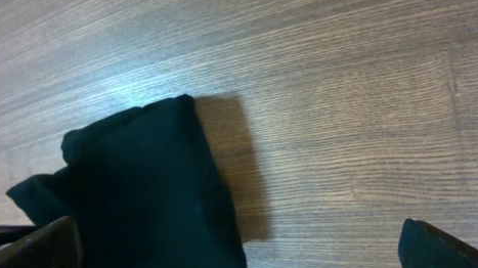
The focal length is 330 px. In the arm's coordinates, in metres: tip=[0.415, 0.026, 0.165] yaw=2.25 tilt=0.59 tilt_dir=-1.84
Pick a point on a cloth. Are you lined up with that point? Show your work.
Cloth: pixel (140, 188)
Where the gripper would land: (329, 166)
Gap right in the picture ≈ -0.144 m
Gap up in the picture ≈ -0.021 m
Picture right, in the arm's axes = (cos(yaw), sin(yaw)) = (cos(2.25), sin(2.25)) = (-0.628, 0.778)
Picture up, in the arm's axes = (-sin(yaw), cos(yaw)) = (-0.778, -0.628)
Move = gap right · picture right + gap up · picture up = -0.144 · (-0.628, 0.778) + (-0.021) · (-0.778, -0.628) = (0.107, -0.099) m
Target = tip + move = (0.415, 0.026) + (0.107, -0.099) = (0.522, -0.073) m
Length of the move = √(0.107² + (-0.099)²) = 0.146 m
Lined up (within 0.02 m)? 0.146 ≥ 0.02, so no
